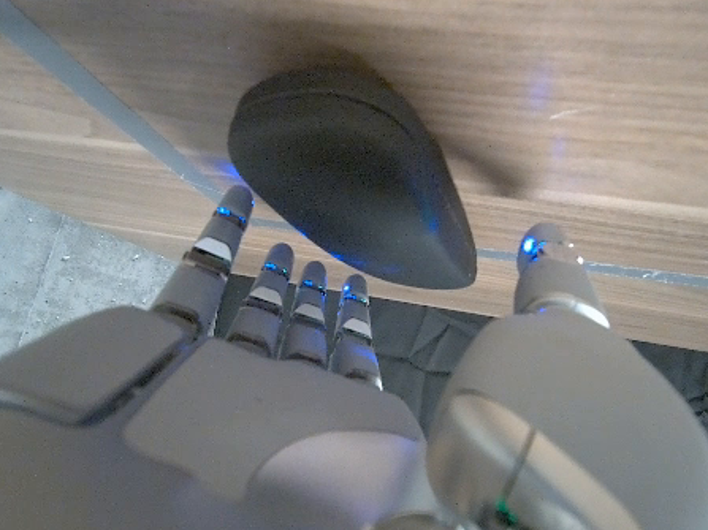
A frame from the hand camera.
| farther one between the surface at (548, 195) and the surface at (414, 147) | the surface at (548, 195) |
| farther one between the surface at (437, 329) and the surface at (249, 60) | the surface at (437, 329) |
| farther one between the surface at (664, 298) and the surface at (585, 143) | the surface at (664, 298) |
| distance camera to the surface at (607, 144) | 11.0cm |
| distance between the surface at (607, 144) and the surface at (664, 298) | 20.7cm |
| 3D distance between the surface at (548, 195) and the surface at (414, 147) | 7.5cm |
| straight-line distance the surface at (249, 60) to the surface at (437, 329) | 49.7cm |
